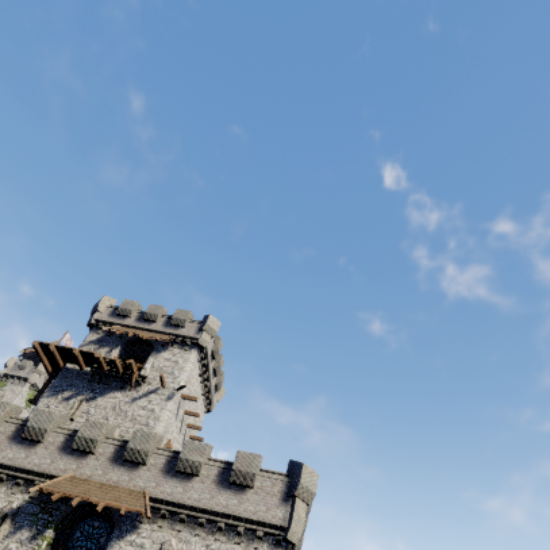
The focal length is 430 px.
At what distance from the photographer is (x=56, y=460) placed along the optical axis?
22.8 meters

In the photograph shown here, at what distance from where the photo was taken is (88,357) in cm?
3426

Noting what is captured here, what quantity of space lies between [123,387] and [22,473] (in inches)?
452

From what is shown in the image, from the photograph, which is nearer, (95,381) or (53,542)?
(53,542)

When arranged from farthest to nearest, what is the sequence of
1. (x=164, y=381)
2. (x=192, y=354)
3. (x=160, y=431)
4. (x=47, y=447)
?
1. (x=192, y=354)
2. (x=164, y=381)
3. (x=160, y=431)
4. (x=47, y=447)

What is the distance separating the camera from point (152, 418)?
3158cm

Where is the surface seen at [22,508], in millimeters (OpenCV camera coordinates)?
(-12930, 12122, 21077)

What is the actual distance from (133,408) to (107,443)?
28.3 ft

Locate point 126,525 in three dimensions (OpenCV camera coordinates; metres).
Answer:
(-7.54, 12.79, 20.55)

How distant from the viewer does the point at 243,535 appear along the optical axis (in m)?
20.2

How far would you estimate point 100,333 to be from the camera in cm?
3823

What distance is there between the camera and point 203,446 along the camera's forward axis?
2316 cm

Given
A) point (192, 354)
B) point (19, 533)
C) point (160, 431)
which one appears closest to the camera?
point (19, 533)

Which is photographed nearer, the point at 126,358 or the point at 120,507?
the point at 120,507

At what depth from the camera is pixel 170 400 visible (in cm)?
3294

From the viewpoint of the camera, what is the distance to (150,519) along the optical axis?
68.2ft

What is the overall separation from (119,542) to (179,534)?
2.85m

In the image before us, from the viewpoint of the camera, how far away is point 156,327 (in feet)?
126

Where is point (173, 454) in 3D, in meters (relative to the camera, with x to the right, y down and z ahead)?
(-5.69, 10.27, 23.23)

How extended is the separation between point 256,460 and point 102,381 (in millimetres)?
17234

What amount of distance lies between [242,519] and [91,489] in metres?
7.91

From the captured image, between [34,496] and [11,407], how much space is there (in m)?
5.90

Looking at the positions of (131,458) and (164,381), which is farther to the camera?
(164,381)
